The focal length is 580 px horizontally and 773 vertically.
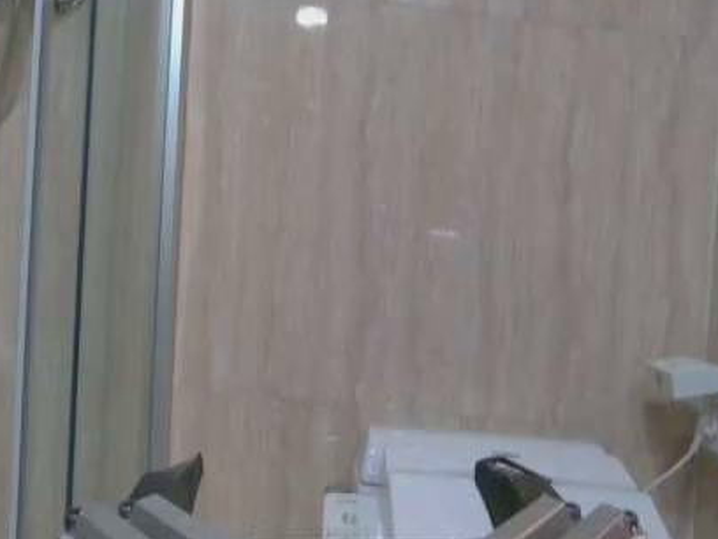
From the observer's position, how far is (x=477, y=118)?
1157mm

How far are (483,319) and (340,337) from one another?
28.1cm

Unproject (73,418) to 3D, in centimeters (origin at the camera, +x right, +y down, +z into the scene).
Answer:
(-33.6, 13.0, 63.7)

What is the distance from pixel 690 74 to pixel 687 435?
53.6 cm

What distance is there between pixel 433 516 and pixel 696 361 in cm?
65.3

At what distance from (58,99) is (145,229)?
0.32 m

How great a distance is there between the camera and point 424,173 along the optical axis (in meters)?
1.14

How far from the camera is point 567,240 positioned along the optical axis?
1.17 meters

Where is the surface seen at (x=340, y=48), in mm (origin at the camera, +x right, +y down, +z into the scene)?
(-43, -326, 1135)

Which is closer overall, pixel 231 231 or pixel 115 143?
pixel 115 143

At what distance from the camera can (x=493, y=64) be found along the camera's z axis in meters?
1.16

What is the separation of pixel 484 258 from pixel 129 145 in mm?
674

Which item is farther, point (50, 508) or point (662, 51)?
point (662, 51)

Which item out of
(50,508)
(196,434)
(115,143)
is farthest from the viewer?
(196,434)

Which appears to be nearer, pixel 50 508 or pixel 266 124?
pixel 50 508

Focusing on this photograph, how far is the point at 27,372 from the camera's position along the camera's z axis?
55.5 cm

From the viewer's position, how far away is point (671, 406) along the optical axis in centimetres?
116.6

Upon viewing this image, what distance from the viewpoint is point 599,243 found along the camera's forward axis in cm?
117.5

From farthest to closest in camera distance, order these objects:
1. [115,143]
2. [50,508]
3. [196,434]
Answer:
[196,434] > [115,143] > [50,508]

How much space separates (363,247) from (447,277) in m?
0.17

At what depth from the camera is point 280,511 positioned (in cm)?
105.6

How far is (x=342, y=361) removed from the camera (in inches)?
43.12

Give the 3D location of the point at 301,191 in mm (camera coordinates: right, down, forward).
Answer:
(-118, -115, 1111)
